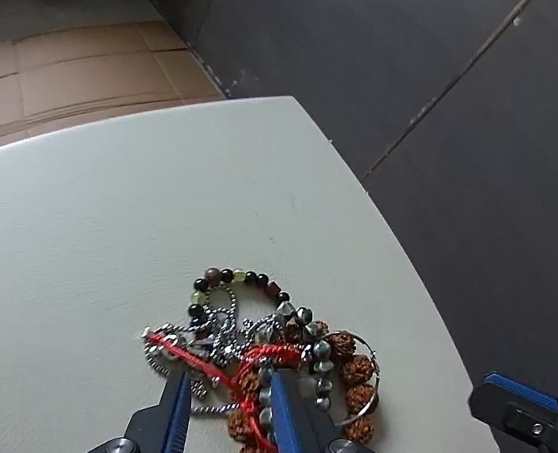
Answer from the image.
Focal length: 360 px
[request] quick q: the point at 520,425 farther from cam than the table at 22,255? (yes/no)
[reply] no
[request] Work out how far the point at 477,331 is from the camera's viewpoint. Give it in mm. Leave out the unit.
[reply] 566
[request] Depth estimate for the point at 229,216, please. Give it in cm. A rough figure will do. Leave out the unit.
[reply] 22
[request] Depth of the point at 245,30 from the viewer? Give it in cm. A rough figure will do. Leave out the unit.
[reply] 86
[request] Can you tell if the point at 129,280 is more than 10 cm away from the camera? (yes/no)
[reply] yes
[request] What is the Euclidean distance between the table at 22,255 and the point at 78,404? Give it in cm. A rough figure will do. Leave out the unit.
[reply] 8
